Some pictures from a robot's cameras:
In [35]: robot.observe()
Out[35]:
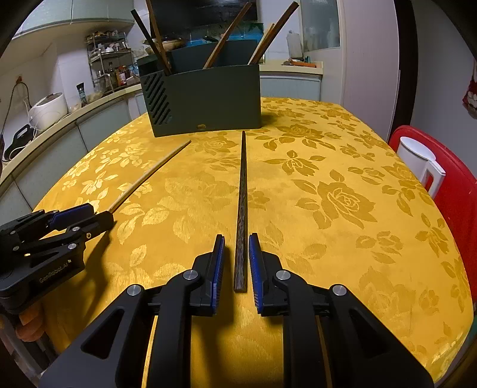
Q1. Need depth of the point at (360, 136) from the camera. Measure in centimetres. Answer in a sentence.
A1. The point at (360, 136) sits about 27.3 centimetres away.

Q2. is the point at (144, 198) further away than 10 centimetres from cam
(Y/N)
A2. Y

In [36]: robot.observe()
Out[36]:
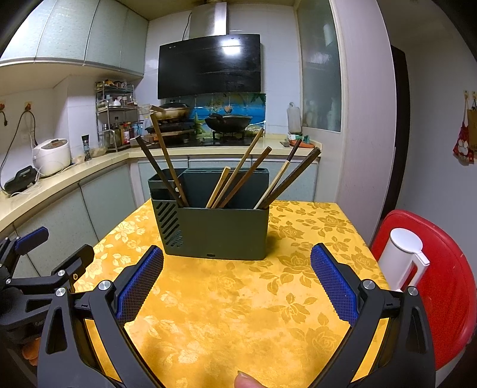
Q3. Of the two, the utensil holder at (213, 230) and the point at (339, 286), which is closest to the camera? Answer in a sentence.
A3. The closer one is the point at (339, 286).

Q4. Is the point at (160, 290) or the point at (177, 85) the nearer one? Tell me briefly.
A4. Going with the point at (160, 290).

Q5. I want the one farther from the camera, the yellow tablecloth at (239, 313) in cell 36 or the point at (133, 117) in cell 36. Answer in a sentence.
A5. My answer is the point at (133, 117) in cell 36.

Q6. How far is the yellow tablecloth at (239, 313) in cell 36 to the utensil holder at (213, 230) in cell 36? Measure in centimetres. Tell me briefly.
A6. Estimated: 14.9 centimetres.

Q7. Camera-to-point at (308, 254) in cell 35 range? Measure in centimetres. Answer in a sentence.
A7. The camera is 11.9 centimetres from the point at (308, 254) in cell 35.

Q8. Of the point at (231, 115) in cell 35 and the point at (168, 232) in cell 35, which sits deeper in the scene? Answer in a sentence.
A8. The point at (231, 115) in cell 35, it's more distant.

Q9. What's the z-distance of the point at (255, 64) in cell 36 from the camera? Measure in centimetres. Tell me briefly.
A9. About 111.7 centimetres from the camera.

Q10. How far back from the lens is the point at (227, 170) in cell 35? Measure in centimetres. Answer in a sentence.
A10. I'd say 20.8 centimetres.

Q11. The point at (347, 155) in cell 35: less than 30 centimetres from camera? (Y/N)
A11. Y

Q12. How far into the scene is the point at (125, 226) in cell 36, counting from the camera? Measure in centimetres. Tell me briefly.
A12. Around 44.1 centimetres.

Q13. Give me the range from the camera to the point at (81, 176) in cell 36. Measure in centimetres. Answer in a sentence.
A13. I'd estimate 65.0 centimetres.

